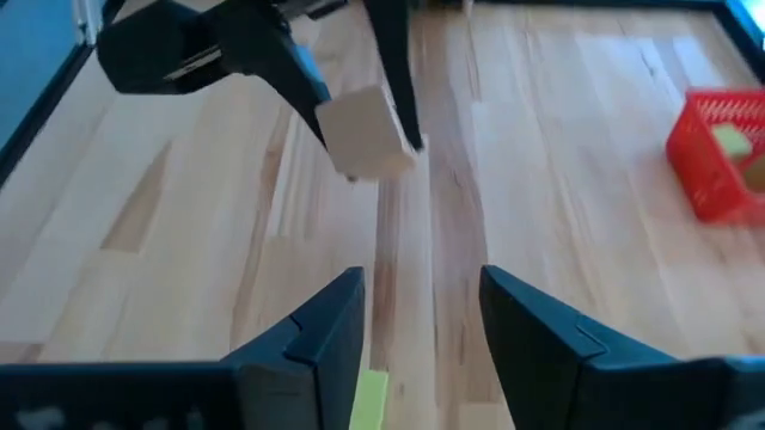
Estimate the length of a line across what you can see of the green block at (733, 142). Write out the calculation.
Real size ≈ 3.3 cm
Opposite edges: (722, 125), (743, 156)
Apparent size = sqrt((743 - 722)^2 + (156 - 125)^2) = 37 px
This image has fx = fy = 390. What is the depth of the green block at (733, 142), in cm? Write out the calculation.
Distance = focal length * real size / apparent size = 390 * 3.3 / 37 = 34.8 cm
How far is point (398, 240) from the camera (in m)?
0.306
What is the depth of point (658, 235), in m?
0.314
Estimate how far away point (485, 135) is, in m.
0.362
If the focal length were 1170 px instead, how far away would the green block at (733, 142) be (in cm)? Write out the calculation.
Distance = focal length * real size / apparent size = 1170 * 3.3 / 37 = 104.4 cm
